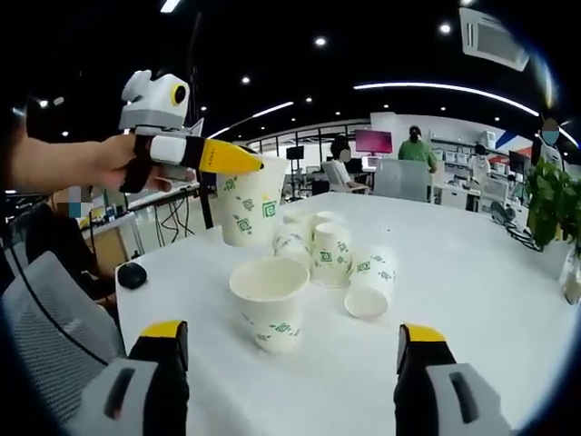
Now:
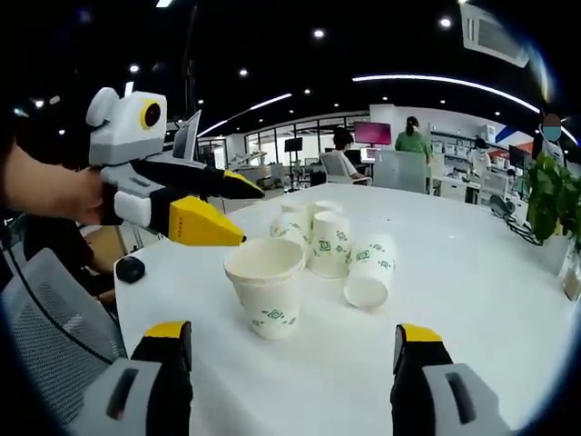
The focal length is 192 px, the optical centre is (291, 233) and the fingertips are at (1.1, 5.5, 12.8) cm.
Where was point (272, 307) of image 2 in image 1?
[279, 321]
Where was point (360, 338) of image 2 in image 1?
[361, 347]
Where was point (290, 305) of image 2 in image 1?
[293, 317]
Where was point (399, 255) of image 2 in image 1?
[400, 265]
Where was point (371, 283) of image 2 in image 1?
[372, 294]
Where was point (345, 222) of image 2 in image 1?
[346, 232]
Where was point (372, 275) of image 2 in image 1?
[373, 286]
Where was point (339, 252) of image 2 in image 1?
[340, 262]
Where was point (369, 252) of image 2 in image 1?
[370, 264]
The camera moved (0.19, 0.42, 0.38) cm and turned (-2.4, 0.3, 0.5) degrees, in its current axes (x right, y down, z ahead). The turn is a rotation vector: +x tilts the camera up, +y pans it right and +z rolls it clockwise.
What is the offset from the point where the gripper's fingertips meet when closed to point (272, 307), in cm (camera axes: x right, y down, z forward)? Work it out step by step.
In image 1: (279, 321)
Lens distortion: small
Without the rotation = (279, 321) rotated by (2.4, -0.3, -0.5) degrees = (279, 312)
Parallax in x = 279 - 272 = 7 px, too small to triangulate
Depth by eye ≈ 15.2 cm
Right of the camera ≈ -1.6 cm
Down from the camera ≈ 6.2 cm
From the fingertips = (right, down, depth) - fingertips = (-1.6, 6.2, 15.2) - (1.1, 5.5, 12.8) = (-2.7, 0.7, 2.4) cm
Would closing now pinch that exact spot? no
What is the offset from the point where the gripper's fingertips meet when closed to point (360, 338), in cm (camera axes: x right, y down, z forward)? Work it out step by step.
In image 1: (361, 347)
Lens distortion: too large to triangulate
Depth by eye ≈ 16.8 cm
Right of the camera ≈ 7.2 cm
Down from the camera ≈ 10.8 cm
From the fingertips = (right, down, depth) - fingertips = (7.2, 10.8, 16.8) - (1.1, 5.5, 12.8) = (6.1, 5.3, 4.0) cm
Would closing now pinch that exact spot? no
